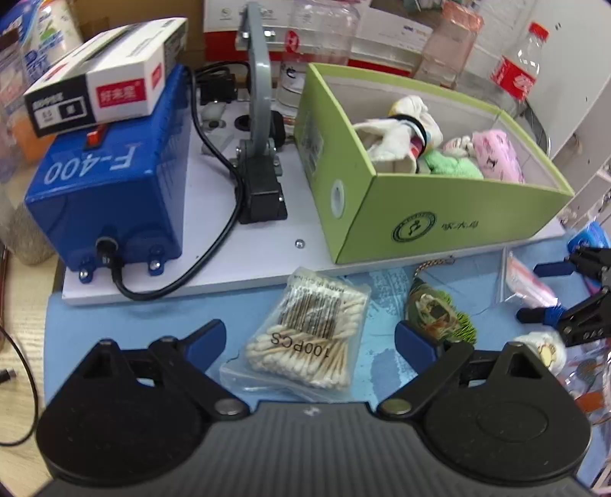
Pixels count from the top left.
Operator: Check: the spot at pixel <119, 61> nearer than 0.2 m to camera?
1: Yes
2: No
Robot: 1
Operator: What's the range from the camera to the cotton swabs at <309, 337>?
1: 0.114 m
2: 0.233 m
3: 0.163 m
Robot: 3
Operator: How far back from the lens is the spot at pixel <152, 141>?
1: 0.072 m
2: 0.134 m
Robot: 2
Operator: More than 0.14 m between the camera and the spot at pixel <399, 292>?
1: No
2: Yes
Robot: 2
Operator: distance from camera to the spot at pixel <200, 303>?
1: 0.112 m
2: 0.068 m
3: 0.186 m
4: 0.041 m
Robot: 3
Operator: What's the camera's distance to the spot at pixel <188, 223>?
1: 0.852 m
2: 0.415 m
3: 0.202 m
4: 1.752 m
Robot: 3
Operator: How far is the spot at pixel <152, 141> located from the cotton swabs at <309, 337>?
1: 0.053 m
2: 0.245 m
3: 0.147 m
4: 0.088 m
Robot: 3
